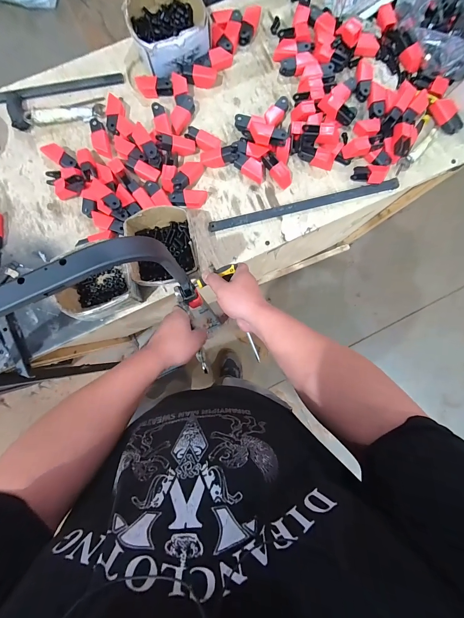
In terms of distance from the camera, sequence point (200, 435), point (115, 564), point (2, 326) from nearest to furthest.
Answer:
point (115, 564)
point (200, 435)
point (2, 326)

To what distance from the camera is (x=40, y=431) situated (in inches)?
12.45

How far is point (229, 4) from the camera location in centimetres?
71.1

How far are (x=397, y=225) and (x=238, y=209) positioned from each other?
3.759 ft

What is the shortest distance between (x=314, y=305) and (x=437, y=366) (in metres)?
0.794

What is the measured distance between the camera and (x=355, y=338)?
60.22 inches

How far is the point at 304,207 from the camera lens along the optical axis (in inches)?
26.08

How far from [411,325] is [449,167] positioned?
1.152 metres

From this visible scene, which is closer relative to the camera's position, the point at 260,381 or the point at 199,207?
the point at 199,207

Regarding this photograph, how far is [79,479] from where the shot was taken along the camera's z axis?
0.992 feet

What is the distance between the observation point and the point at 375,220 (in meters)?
1.119

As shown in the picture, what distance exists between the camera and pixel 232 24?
26.54 inches

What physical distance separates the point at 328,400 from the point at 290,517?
158mm

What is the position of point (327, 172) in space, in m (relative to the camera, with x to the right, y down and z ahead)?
(0.240, -0.342, 0.682)

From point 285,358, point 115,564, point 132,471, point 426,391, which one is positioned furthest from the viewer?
point 426,391

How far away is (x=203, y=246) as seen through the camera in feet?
2.124

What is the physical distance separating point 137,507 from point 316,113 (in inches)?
32.53

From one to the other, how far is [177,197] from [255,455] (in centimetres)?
56.5

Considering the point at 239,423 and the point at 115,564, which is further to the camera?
the point at 239,423

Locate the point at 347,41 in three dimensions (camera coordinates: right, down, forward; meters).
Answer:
(0.287, -0.667, 0.681)

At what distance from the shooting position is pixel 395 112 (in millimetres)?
649

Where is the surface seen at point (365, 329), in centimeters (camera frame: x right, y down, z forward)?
(75.2, 11.7, 153.2)

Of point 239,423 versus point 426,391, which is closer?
point 239,423
